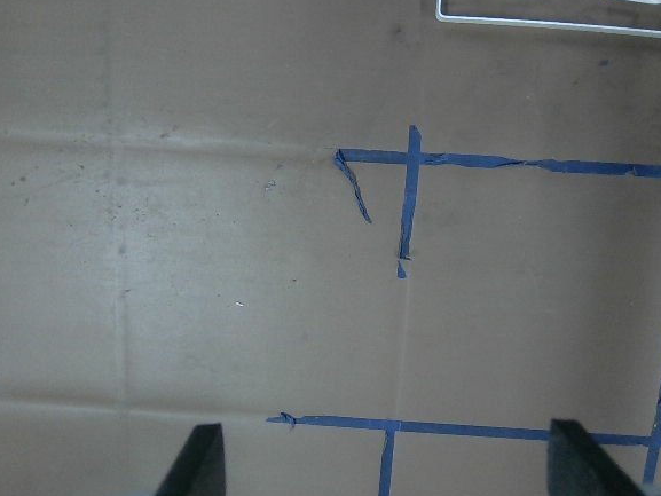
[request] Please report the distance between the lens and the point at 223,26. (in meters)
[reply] 0.424 meters
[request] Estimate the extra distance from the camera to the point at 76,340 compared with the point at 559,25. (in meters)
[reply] 0.077 meters
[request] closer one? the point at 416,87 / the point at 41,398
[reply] The point at 416,87
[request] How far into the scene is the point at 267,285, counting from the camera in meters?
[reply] 0.465 meters
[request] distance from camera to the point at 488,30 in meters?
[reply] 0.413 meters
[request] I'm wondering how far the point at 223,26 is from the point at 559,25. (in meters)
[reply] 0.263 meters
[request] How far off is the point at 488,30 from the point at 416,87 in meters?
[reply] 0.070 meters
